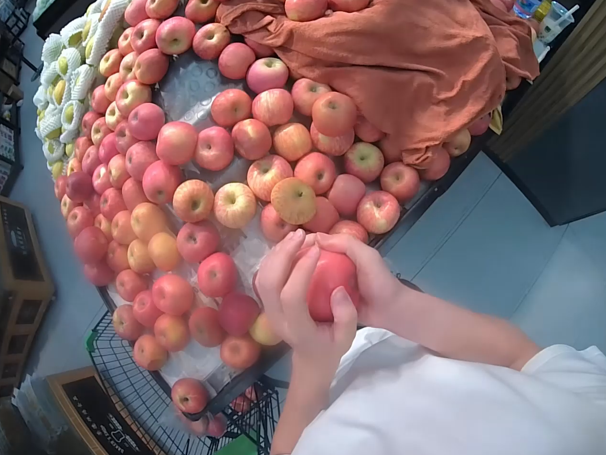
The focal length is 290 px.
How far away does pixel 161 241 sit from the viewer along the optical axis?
50.6 centimetres

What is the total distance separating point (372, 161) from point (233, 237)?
1.006 ft

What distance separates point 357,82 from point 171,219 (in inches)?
17.56

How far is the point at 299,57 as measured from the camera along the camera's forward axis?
483 mm

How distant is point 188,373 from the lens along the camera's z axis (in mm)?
540

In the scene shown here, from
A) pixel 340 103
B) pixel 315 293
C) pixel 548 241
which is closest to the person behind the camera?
pixel 315 293

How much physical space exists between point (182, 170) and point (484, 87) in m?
0.622

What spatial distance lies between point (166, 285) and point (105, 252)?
200 mm

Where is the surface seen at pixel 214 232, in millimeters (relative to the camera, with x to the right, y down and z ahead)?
(-172, 9, 553)

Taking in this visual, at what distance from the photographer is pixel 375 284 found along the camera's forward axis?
28.0 cm

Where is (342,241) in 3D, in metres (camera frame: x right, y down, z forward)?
(0.038, 0.014, 0.280)

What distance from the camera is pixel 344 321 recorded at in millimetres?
255

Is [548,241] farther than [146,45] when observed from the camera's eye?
Yes

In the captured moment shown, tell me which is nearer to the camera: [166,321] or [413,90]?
[413,90]

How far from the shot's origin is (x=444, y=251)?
4.328 ft

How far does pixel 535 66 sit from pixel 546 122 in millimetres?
528

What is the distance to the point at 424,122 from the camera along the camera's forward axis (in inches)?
18.79

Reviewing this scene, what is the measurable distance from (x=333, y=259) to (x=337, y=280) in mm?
21

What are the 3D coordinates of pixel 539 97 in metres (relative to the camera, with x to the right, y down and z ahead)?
(0.959, -0.554, 0.826)

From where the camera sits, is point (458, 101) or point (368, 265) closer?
point (368, 265)

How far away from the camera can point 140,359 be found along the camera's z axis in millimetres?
492

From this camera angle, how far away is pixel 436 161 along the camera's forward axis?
500 millimetres

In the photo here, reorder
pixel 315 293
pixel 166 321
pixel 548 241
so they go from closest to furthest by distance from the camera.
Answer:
pixel 315 293 < pixel 166 321 < pixel 548 241
